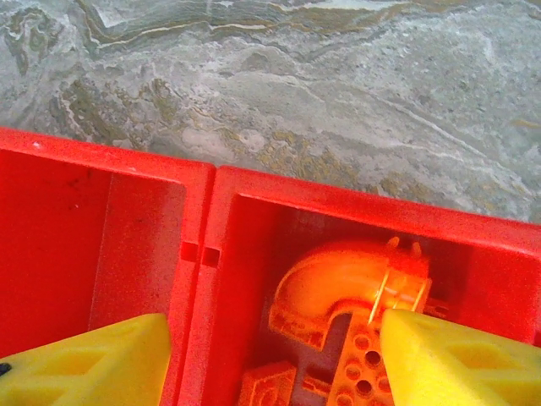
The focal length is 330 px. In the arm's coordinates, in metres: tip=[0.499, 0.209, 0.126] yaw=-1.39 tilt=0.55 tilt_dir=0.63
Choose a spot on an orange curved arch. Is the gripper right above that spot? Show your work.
Orange curved arch: at (338, 283)
Going straight down, the gripper lands at: (312, 280)
Gap right in the image ≈ 0.013 m
Gap up in the image ≈ -0.001 m
Image right, in the arm's axes = (cos(yaw), sin(yaw)) = (cos(-1.39), sin(-1.39)) = (0.180, -0.984)
Image up, in the arm's axes = (-sin(yaw), cos(yaw)) = (0.984, 0.180)
Move = gap right * image right + gap up * image up = 0.013 * (0.180, -0.984) + (-0.001) * (0.984, 0.180) = (0.001, -0.013) m
New position = tip + move = (0.499, 0.209) + (0.001, -0.013) = (0.500, 0.196) m
Length of the move = sqrt(0.001^2 + (-0.013)^2) = 0.013 m
Lined up (within 0.02 m)? 0.013 < 0.02, so yes
